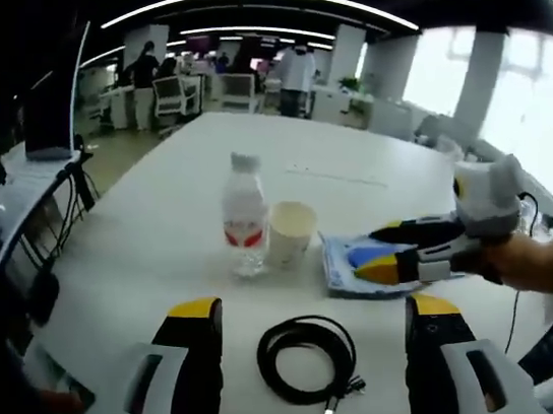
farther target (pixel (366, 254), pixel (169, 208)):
Pixel (169, 208).
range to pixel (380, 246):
35.1 centimeters.
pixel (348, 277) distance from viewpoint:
29.3 centimeters.
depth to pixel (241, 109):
233.7 centimeters.
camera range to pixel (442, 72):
218.3 centimeters.
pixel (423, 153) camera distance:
91.6 centimeters.
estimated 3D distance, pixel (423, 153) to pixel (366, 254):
92.1 centimeters.
